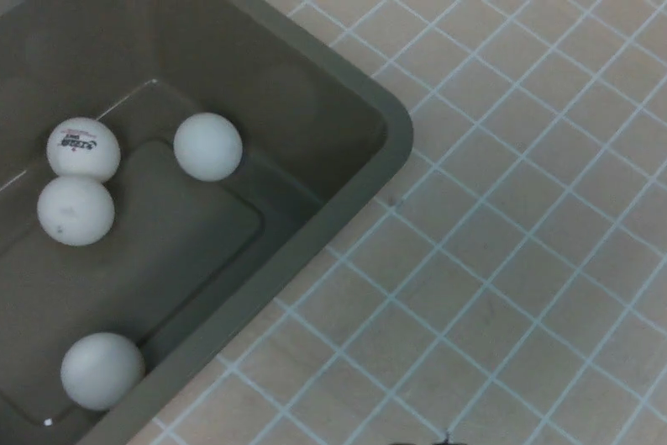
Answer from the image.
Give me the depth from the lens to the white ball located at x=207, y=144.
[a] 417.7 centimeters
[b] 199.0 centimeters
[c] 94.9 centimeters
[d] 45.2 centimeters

d

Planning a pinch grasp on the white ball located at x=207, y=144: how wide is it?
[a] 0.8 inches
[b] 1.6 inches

b

